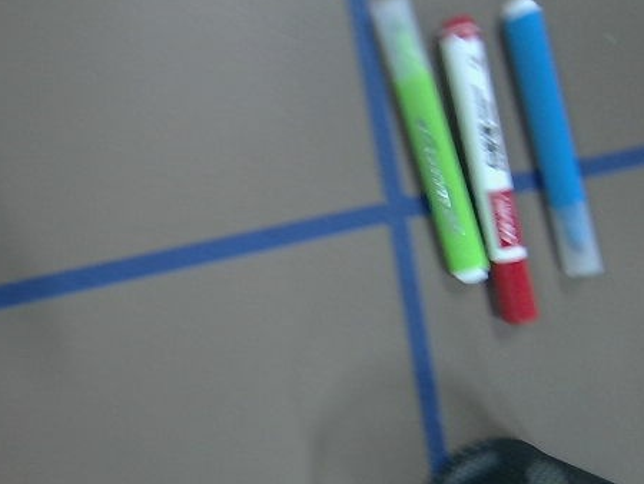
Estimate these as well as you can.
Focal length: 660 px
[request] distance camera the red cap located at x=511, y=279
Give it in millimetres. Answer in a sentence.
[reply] Relative to the camera, the red cap located at x=511, y=279 sits at a depth of 317 mm.
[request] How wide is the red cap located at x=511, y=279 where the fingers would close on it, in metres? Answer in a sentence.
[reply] The red cap located at x=511, y=279 measures 0.016 m across.
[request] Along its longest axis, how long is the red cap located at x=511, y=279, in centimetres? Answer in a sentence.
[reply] The real-world length of the red cap located at x=511, y=279 comes to approximately 3.0 cm.
